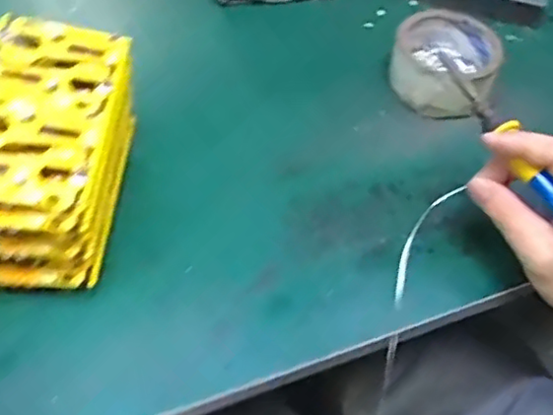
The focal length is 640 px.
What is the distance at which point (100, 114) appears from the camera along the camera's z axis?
391 mm

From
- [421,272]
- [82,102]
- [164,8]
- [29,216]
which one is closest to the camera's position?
[29,216]

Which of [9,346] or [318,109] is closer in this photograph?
[9,346]

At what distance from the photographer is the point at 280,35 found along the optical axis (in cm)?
70.8

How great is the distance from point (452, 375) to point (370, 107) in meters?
0.244

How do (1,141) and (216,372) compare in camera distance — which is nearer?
(1,141)

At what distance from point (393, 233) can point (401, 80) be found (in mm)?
135

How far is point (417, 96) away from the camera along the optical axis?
1.655ft

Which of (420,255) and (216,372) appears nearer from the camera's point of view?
(216,372)

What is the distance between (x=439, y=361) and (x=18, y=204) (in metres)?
0.373

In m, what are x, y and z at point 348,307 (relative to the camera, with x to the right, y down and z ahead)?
(0.048, 0.065, 0.420)

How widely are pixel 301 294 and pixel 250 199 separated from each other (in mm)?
90

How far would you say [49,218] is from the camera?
1.161ft

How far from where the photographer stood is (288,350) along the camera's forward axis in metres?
0.407

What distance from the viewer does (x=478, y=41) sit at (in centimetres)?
53.0

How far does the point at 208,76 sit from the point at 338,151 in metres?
1.239

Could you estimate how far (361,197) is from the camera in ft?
1.544

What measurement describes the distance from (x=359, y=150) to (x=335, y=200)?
0.054 metres

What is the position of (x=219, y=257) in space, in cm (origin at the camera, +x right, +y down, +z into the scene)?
(-3.8, 3.4, 43.8)

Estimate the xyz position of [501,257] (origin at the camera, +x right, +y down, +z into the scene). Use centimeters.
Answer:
(15.4, 3.5, 43.1)

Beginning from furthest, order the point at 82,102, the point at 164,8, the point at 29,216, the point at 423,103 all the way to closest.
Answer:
the point at 164,8 → the point at 423,103 → the point at 82,102 → the point at 29,216

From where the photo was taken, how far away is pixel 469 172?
0.472 meters

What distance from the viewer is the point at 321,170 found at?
0.490 metres
